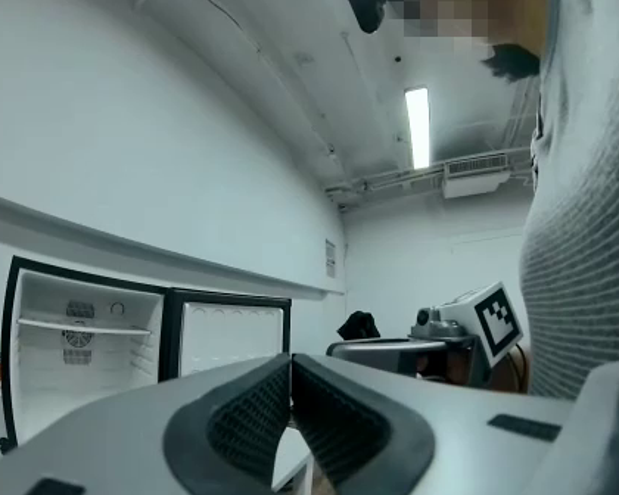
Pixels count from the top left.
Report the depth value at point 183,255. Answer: 47 in from the camera.
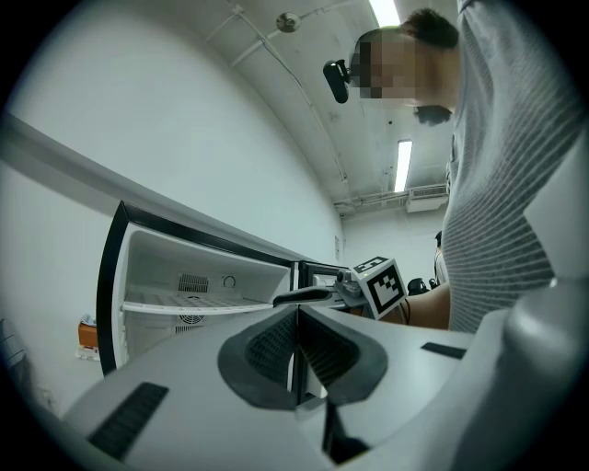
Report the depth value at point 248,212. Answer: 39 in from the camera.
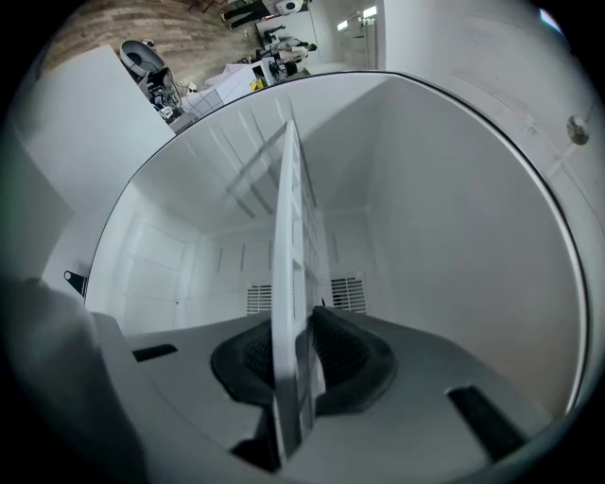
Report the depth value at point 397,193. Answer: 6 in from the camera.
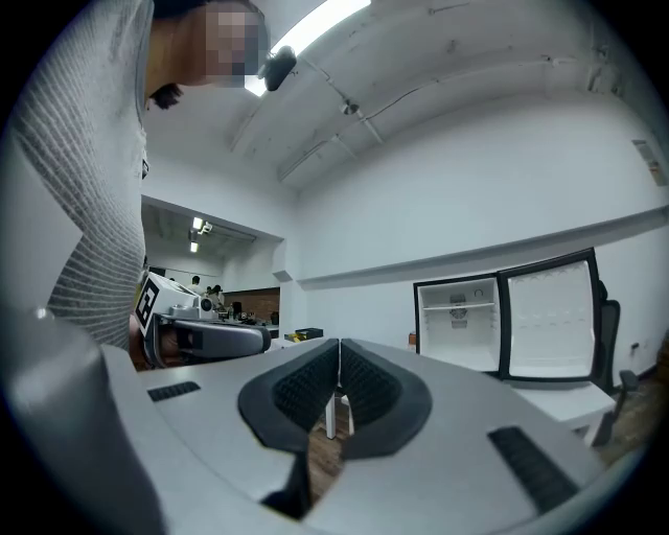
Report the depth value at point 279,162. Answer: 91 in from the camera.
